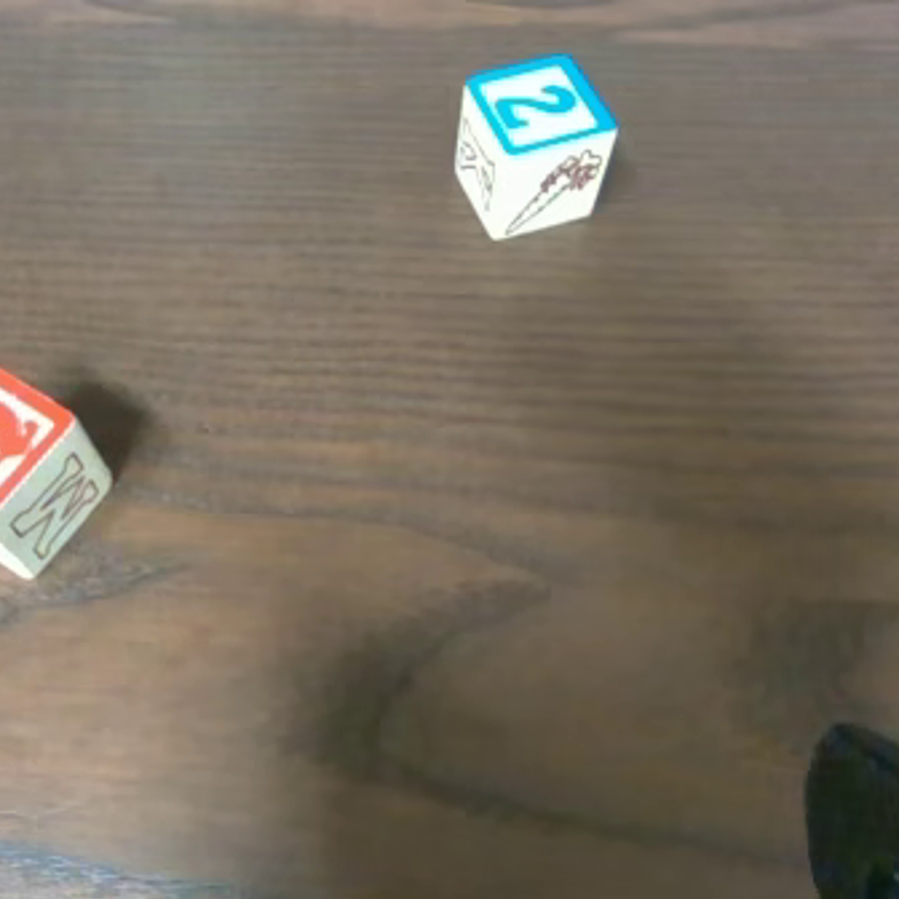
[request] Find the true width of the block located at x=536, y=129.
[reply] Just about 4.2 cm.
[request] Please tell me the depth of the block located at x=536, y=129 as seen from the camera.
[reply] It's 20.8 cm away.
